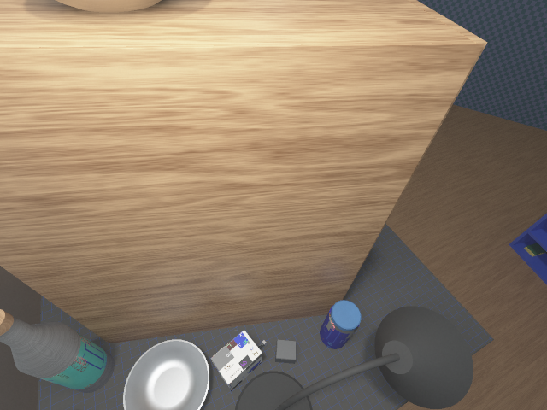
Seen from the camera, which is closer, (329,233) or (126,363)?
(329,233)

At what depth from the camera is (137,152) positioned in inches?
10.24

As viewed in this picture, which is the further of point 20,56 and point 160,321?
point 160,321

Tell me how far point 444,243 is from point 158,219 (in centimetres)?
188.1

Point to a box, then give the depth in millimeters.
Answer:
(238, 360), 539 millimeters

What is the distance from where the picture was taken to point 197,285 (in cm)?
47.4

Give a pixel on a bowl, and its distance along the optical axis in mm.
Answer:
(167, 378), 576 mm

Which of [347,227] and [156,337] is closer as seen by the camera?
[347,227]

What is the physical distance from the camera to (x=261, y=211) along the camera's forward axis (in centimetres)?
35.0

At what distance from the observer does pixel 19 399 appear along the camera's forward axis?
2.463 feet

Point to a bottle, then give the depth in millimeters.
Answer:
(56, 354), 430 millimeters

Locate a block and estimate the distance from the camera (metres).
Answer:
(285, 351), 0.592 metres

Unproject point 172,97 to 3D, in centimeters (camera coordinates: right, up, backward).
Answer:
(-8.1, 8.6, -22.6)

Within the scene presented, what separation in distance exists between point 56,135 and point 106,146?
3.7 cm

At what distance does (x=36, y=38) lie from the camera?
20.1 cm

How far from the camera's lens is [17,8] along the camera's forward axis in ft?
0.79

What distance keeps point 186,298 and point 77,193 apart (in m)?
0.29

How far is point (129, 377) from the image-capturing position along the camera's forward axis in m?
0.55

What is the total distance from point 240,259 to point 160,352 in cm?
33.6

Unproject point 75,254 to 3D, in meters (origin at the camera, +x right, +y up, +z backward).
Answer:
(-0.254, -0.063, -0.361)

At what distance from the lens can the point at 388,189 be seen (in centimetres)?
35.3
